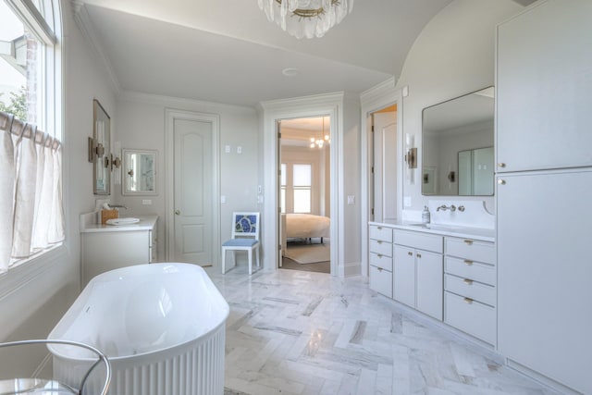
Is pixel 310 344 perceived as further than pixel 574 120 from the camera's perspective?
Yes

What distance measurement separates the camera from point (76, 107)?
215 cm

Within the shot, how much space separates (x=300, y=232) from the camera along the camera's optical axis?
6.02m

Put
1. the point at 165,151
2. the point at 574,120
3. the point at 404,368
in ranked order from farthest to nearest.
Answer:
the point at 165,151
the point at 404,368
the point at 574,120

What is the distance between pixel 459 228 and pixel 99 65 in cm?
376

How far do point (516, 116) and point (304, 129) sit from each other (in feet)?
18.2

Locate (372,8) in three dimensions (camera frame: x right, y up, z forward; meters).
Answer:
(0.66, 1.63, 2.43)

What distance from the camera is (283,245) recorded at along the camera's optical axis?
5148 millimetres

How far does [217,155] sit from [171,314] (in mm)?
2879

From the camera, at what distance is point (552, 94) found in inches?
62.9

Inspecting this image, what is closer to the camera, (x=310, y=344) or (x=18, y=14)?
(x=18, y=14)

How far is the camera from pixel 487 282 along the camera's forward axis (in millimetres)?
1970

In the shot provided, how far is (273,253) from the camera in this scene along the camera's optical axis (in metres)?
4.27

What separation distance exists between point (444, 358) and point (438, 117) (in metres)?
2.14

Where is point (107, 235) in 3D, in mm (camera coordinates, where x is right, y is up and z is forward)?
(-1555, -313, 2334)

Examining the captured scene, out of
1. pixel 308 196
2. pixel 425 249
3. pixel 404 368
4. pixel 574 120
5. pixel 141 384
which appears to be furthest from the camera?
pixel 308 196

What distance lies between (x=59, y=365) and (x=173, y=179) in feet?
11.4

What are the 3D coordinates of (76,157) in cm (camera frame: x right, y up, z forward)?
(-168, 30, 215)

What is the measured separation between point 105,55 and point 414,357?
3788 mm

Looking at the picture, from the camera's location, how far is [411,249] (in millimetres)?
2613

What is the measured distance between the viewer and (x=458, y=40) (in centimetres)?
258

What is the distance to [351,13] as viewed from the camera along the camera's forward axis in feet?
8.06
